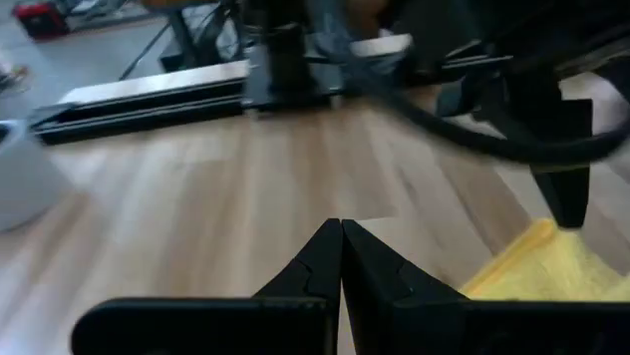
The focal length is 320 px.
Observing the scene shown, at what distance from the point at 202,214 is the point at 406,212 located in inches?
7.21

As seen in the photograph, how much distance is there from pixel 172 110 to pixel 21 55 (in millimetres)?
5133

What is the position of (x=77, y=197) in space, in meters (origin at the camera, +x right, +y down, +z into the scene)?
(-0.258, 0.022, 0.348)

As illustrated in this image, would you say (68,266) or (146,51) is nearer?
(68,266)

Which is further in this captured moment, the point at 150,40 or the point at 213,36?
the point at 150,40

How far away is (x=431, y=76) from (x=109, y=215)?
15.82 inches

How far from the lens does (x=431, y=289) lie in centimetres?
6.1

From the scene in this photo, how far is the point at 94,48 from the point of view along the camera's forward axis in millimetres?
3777

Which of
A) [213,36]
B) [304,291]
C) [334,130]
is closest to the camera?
[304,291]

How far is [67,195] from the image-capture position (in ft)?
1.162

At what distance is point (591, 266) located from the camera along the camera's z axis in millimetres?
209

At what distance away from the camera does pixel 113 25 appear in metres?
4.347

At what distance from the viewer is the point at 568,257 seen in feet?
0.710

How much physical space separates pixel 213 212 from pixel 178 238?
3.7cm

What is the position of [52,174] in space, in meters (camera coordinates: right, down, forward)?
(-0.286, -0.004, 0.349)

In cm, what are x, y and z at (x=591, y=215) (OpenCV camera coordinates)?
(20.7, 2.9, 23.8)

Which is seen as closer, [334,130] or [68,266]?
[68,266]

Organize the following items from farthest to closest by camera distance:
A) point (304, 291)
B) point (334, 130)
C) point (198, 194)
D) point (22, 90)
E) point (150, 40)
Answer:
point (150, 40) → point (22, 90) → point (334, 130) → point (198, 194) → point (304, 291)

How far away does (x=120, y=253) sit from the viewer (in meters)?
0.280

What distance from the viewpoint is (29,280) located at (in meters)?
0.272

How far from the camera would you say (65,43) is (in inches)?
161.41

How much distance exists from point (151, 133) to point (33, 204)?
150 mm

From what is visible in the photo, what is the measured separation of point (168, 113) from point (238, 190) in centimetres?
19.2
